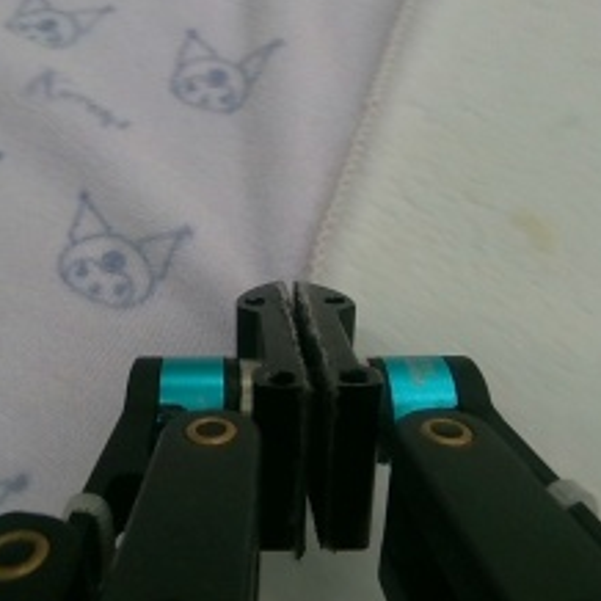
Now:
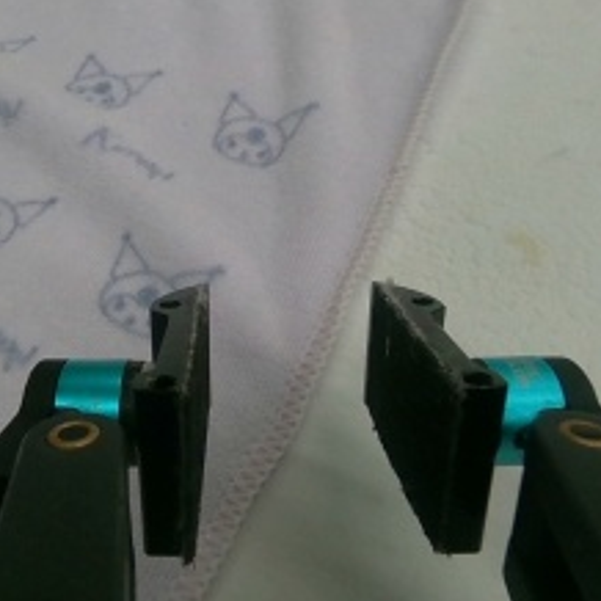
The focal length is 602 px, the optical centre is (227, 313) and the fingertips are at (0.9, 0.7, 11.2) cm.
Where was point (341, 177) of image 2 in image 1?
[310, 122]
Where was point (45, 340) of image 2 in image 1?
out of view
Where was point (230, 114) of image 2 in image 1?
[188, 54]
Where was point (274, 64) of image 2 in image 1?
out of view
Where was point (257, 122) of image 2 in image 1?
[219, 63]
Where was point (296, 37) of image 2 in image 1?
out of view
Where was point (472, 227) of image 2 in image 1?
[475, 207]
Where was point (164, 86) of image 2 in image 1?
[115, 23]
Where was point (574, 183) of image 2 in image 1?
[587, 157]
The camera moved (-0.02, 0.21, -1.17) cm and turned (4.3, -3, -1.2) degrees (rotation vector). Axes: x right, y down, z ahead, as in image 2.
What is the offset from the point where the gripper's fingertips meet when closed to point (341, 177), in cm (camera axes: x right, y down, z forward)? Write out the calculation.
Match in image 1: (310, 122)
Lens distortion: small
Corrected for the turn = (310, 122) rotated by (-4.3, 3, 1.2) degrees = (344, 171)
Parallax in y = 171 - 177 = -6 px, too small to triangulate
Depth ≈ 15.7 cm
Right of the camera = (x - centre x) * depth / focal length = (341 - 227) * 15.7 / 602 = 3.0 cm
Down from the camera = (y - centre y) * depth / focal length = (177 - 313) * 15.7 / 602 = -3.5 cm
From the fingertips = (right, down, depth) - fingertips = (3.0, -3.5, 15.7) - (0.9, 0.7, 11.2) = (2.1, -4.2, 4.5) cm
Between the fingers? no
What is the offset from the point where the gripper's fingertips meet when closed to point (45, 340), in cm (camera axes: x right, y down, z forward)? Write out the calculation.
Match in image 1: out of view, so can't triangulate
Depth ≈ 14.1 cm
Right of the camera = (x - centre x) * depth / focal length = (45 - 227) * 14.1 / 602 = -4.3 cm
Down from the camera = (y - centre y) * depth / focal length = (340 - 313) * 14.1 / 602 = 0.6 cm
From the fingertips = (right, down, depth) - fingertips = (-4.3, 0.6, 14.1) - (0.9, 0.7, 11.2) = (-5.2, -0.1, 2.9) cm
Between the fingers? no
